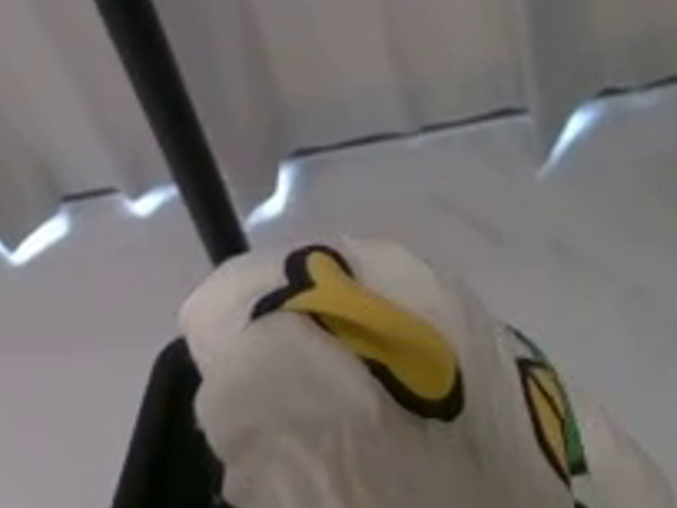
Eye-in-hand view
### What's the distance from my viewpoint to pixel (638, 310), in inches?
About 54.1 in

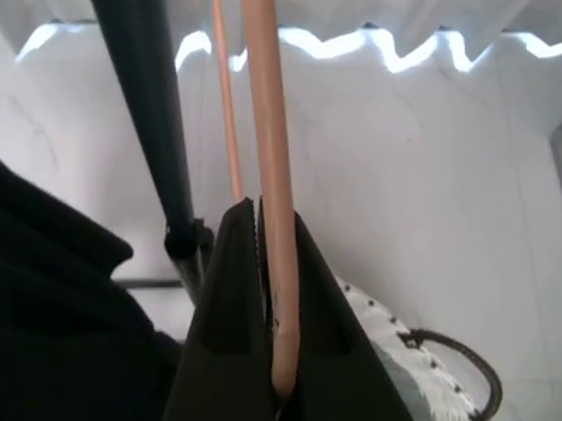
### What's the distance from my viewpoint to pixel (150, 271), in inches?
About 40.8 in

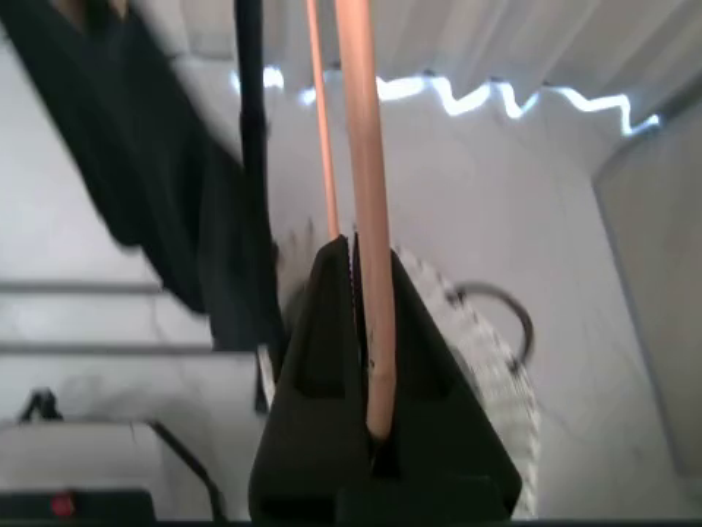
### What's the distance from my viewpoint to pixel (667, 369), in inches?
About 45.8 in

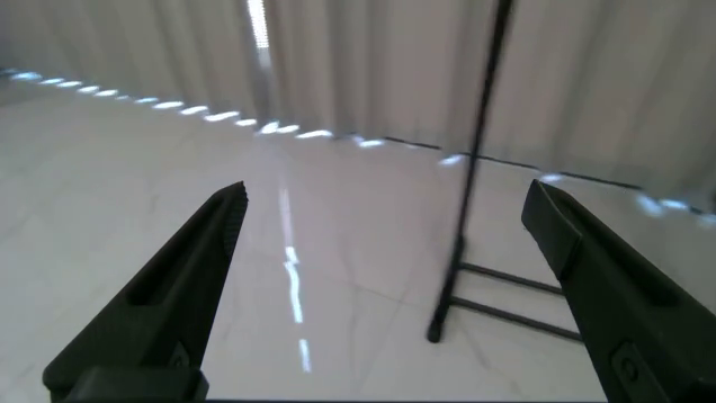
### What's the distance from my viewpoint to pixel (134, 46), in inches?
About 77.2 in

